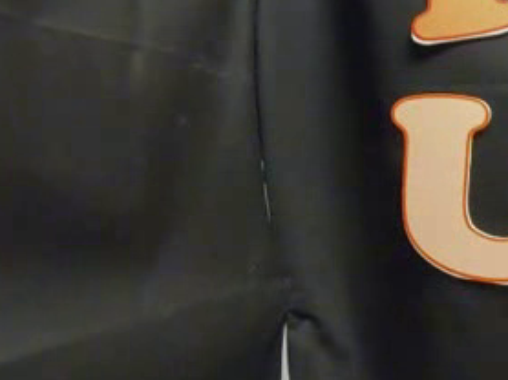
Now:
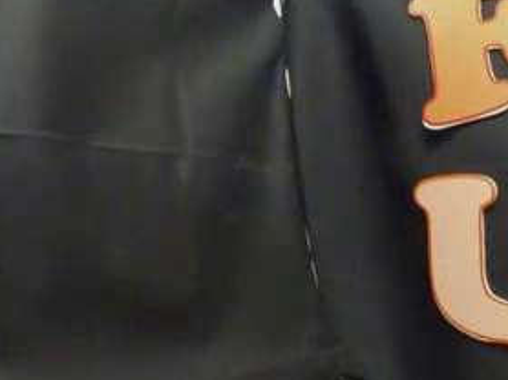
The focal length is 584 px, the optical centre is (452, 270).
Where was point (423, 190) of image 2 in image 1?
[403, 109]
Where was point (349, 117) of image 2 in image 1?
[321, 28]
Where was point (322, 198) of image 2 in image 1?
[281, 113]
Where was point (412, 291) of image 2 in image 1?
[375, 218]
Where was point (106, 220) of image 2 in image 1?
[46, 115]
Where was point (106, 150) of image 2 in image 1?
[56, 33]
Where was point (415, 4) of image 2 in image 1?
out of view
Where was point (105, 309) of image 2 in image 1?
[36, 226]
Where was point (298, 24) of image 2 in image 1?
out of view
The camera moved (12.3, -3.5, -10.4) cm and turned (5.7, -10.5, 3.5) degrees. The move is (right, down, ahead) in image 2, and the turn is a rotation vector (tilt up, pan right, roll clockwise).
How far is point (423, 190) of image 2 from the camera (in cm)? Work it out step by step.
Match in image 1: (403, 109)
Lens distortion: too large to triangulate
Depth by eye ≈ 102.3 cm
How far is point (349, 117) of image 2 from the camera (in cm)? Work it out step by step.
Match in image 1: (321, 28)
Lens distortion: too large to triangulate
Depth by eye ≈ 109.4 cm
